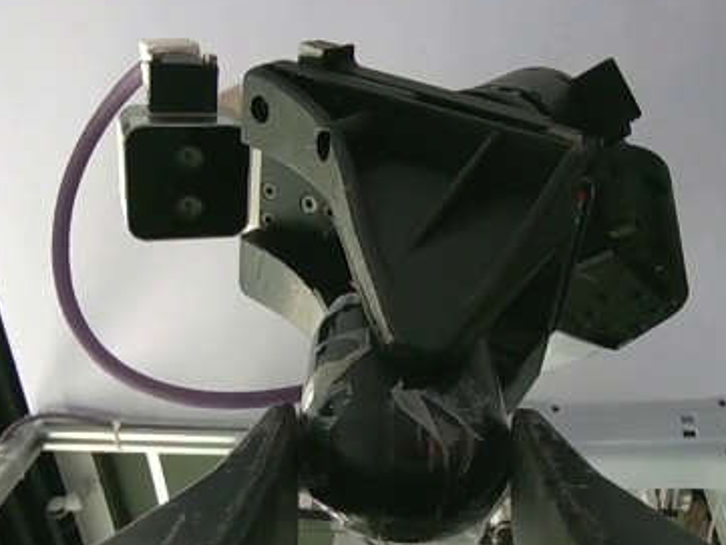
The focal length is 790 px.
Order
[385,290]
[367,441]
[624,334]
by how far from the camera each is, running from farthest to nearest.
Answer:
1. [624,334]
2. [385,290]
3. [367,441]

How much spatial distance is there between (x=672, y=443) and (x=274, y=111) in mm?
388

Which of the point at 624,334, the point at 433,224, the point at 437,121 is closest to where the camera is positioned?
the point at 433,224

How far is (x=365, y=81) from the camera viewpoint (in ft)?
0.75

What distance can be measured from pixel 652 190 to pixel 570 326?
7.0 cm

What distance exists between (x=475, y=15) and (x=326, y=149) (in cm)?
54.5

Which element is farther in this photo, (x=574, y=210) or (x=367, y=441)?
(x=574, y=210)

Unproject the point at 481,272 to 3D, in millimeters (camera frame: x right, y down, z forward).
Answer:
(26, 0, 168)

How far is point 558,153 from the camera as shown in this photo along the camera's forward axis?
0.20m

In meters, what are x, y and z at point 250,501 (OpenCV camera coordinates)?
(-0.013, 0.027, 0.092)

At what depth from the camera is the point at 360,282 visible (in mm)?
170

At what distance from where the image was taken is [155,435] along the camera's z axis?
977mm

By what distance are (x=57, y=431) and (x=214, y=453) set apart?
197 mm

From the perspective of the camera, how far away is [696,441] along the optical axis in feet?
1.62

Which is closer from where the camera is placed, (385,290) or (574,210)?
(385,290)

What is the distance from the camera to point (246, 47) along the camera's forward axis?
2.474 feet

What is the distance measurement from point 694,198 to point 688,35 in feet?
0.52

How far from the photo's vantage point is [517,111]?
0.22 metres

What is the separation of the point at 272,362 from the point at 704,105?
0.54 metres

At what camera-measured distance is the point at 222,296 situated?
0.90 metres

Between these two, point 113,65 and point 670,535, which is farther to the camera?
point 113,65

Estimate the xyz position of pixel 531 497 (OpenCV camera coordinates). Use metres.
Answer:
(0.024, 0.032, 0.111)

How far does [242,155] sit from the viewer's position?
0.897 ft
